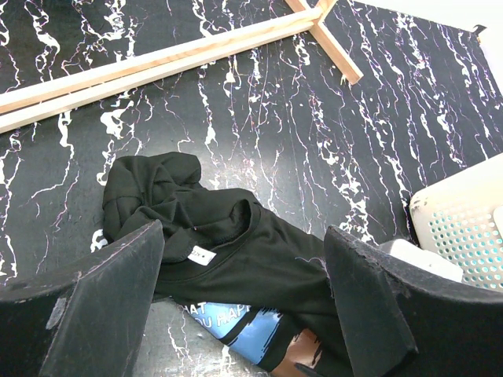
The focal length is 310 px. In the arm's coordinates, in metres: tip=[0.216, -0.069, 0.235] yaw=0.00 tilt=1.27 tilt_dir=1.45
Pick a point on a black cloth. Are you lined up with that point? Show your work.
Black cloth: pixel (266, 266)
Spot straight below the gripper: (186, 268)
Gap right in the image ≈ 0.085 m
Gap up in the image ≈ 0.007 m
Image right, in the arm's axes = (cos(yaw), sin(yaw)) = (cos(0.00), sin(0.00)) = (1.000, 0.000)
Image up, in the arm's axes = (-sin(yaw), cos(yaw)) = (0.000, 1.000)
Move = gap right × image right + gap up × image up = 0.085 × (1.000, 0.000) + 0.007 × (0.000, 1.000) = (0.085, 0.007) m
Goal = tip + move = (0.216, -0.069) + (0.085, 0.007) = (0.301, -0.062) m
Distance to move = √(0.085² + 0.007²) = 0.085 m
Lined up (within 0.02 m)? 0.085 ≥ 0.02, so no
